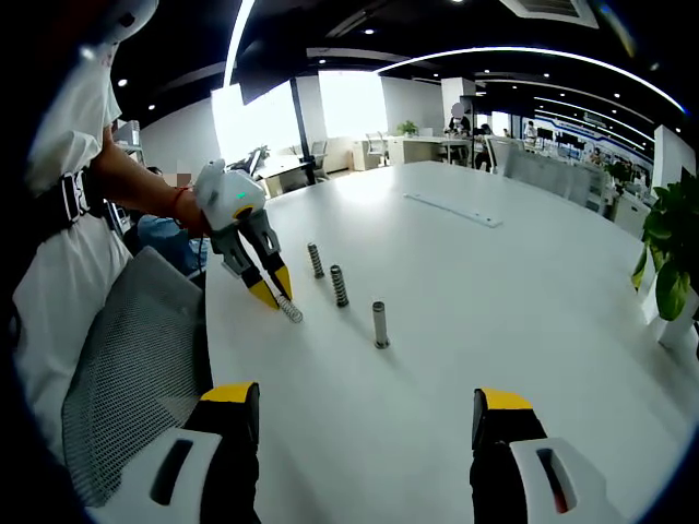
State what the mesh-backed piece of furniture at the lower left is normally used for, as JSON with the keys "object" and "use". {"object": "chair", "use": "sitting on"}
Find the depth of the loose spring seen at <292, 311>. Roughly 29.8 centimetres.
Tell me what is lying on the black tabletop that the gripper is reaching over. The tabletop the gripper is reaching over is white, not black, and it has small metal springs and a long thin strip on it.
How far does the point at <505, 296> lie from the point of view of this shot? Roughly 27.7 centimetres.
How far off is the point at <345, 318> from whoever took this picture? Roughly 28.6 centimetres.
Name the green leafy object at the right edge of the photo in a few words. A potted plant
